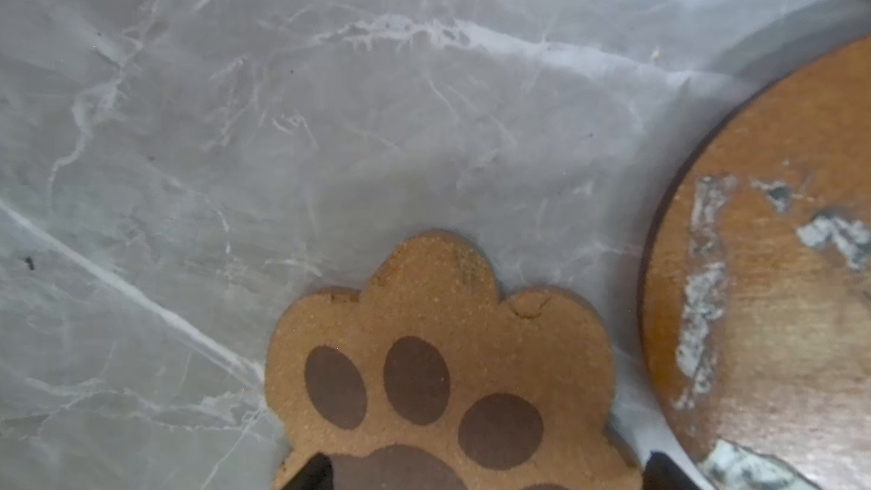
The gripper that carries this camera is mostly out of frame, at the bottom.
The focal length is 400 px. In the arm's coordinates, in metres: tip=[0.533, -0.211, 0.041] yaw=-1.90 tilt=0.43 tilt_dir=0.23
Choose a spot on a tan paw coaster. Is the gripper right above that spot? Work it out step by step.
Tan paw coaster: pixel (450, 388)
Where the gripper would land: (499, 441)
Gap right in the image: about -0.014 m
Gap up in the image: about 0.013 m
Image right, in the arm's axes = (cos(yaw), sin(yaw)) = (cos(-1.90), sin(-1.90)) = (-0.323, -0.946)
Image up, in the arm's axes = (-sin(yaw), cos(yaw)) = (0.946, -0.323)
Move = gap right * image right + gap up * image up = -0.014 * (-0.323, -0.946) + 0.013 * (0.946, -0.323) = (0.017, 0.009) m
New position = tip + move = (0.533, -0.211) + (0.017, 0.009) = (0.550, -0.202) m
Length of the move = sqrt(0.017^2 + 0.009^2) = 0.019 m
Lined up (within 0.02 m)? 0.019 < 0.02, so yes
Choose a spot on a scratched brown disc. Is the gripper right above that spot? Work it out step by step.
Scratched brown disc: pixel (858, 282)
Where the gripper would land: (499, 441)
Gap right in the image: about 0.077 m
Gap up in the image: about 0.045 m
Image right, in the arm's axes = (cos(yaw), sin(yaw)) = (cos(-1.90), sin(-1.90)) = (-0.323, -0.946)
Image up, in the arm's axes = (-sin(yaw), cos(yaw)) = (0.946, -0.323)
Move = gap right * image right + gap up * image up = 0.077 * (-0.323, -0.946) + 0.045 * (0.946, -0.323) = (0.018, -0.087) m
New position = tip + move = (0.533, -0.211) + (0.018, -0.087) = (0.551, -0.298) m
Length of the move = sqrt(0.018^2 + (-0.087)^2) = 0.089 m
Lined up (within 0.02 m)? 0.089 >= 0.02, so no
